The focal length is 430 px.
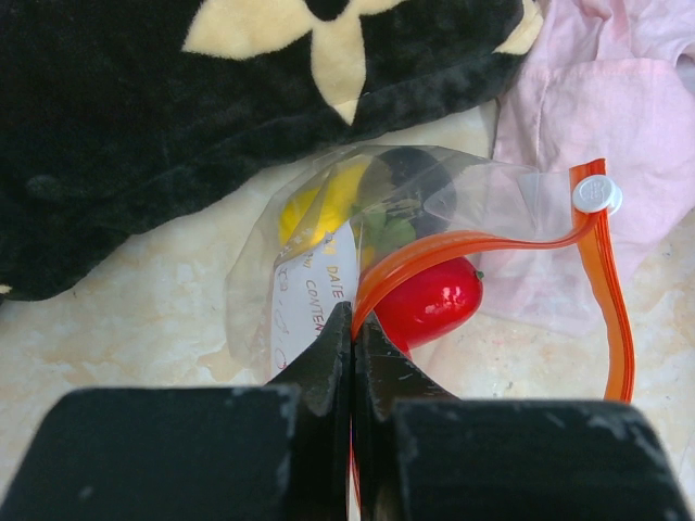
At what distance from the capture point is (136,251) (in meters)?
0.347

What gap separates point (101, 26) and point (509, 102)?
0.951 feet

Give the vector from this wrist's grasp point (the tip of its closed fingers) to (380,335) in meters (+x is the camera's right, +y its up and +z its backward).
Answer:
(0.006, -0.001, 0.034)

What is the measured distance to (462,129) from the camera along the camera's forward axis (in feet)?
1.227

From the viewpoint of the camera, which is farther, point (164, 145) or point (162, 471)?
point (164, 145)

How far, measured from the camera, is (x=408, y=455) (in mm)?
33

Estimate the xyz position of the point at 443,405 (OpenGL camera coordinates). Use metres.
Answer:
(0.007, -0.012, -0.034)

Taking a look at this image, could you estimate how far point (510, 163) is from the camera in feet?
1.166

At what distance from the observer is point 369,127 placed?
1.022 feet

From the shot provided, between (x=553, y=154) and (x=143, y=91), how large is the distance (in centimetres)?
28.1

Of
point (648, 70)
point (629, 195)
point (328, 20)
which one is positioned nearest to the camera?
point (328, 20)

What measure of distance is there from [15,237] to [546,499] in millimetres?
306

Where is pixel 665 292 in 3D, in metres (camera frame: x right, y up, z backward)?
(0.264, -0.026, -0.355)

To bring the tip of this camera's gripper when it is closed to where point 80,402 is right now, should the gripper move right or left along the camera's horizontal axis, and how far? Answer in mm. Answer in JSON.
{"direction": "left", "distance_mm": 23}

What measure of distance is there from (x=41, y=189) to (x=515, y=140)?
336mm

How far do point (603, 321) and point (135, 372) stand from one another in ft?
1.240

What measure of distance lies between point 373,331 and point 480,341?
251mm

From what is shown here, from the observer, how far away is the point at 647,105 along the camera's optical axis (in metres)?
0.296

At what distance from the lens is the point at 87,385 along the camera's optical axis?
0.329 meters

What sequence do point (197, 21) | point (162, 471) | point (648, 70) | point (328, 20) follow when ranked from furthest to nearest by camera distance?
point (648, 70) > point (328, 20) > point (197, 21) > point (162, 471)

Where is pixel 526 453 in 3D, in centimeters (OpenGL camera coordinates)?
(1.3, -1.4, -3.1)

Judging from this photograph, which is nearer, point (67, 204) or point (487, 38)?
point (67, 204)

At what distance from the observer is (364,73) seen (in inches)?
11.16

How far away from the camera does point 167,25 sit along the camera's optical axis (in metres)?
0.210

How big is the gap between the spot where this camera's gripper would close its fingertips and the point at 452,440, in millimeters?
118

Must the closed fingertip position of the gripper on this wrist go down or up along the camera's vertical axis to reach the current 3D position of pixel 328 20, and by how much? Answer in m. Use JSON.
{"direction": "up", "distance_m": 0.158}
